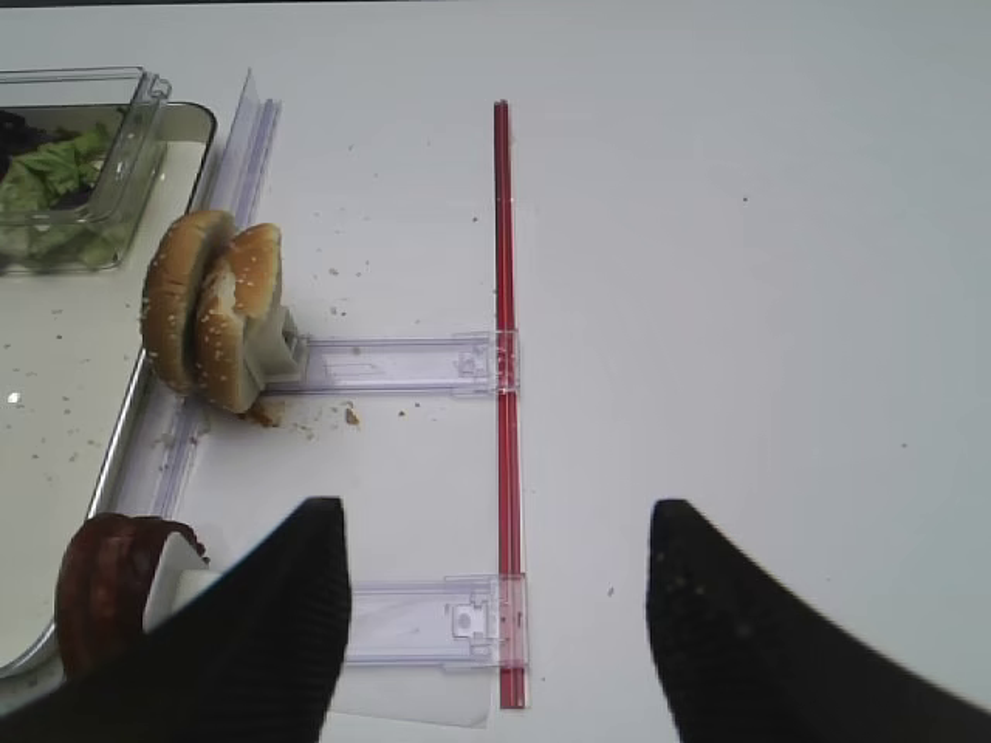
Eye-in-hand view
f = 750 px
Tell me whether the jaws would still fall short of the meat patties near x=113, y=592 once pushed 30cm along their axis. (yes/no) no
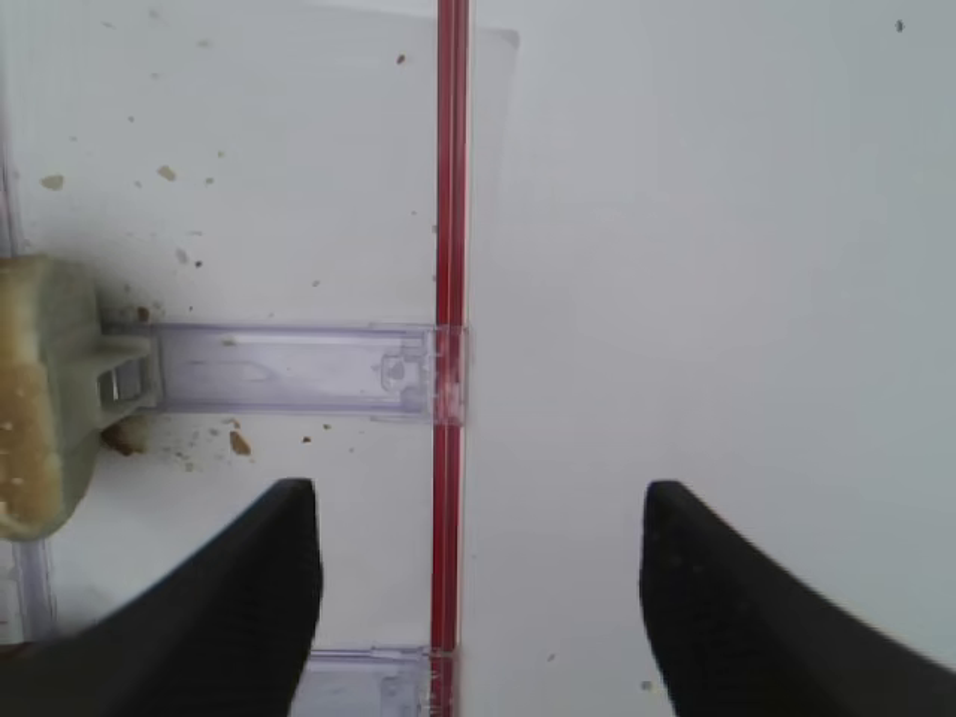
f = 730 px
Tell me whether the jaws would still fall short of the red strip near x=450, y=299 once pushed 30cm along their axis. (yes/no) no
